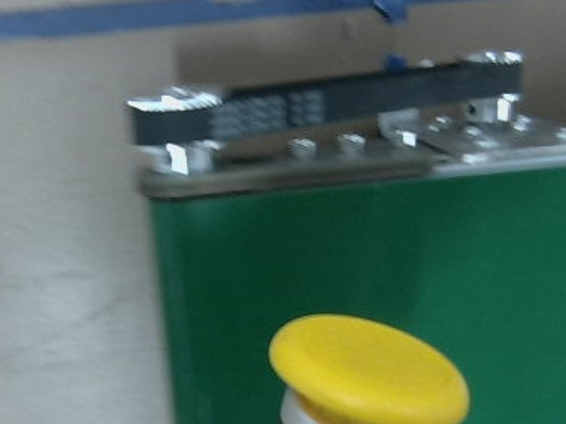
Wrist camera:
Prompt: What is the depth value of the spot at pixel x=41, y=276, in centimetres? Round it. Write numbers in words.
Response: Twenty-six centimetres.

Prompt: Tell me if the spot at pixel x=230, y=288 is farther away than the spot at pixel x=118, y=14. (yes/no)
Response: No.

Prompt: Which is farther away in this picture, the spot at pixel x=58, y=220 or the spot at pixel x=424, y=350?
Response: The spot at pixel x=58, y=220.

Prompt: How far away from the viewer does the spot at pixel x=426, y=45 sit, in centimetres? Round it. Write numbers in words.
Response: Twenty-six centimetres.

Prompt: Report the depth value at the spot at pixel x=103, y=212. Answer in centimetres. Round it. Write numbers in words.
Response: Twenty-six centimetres.

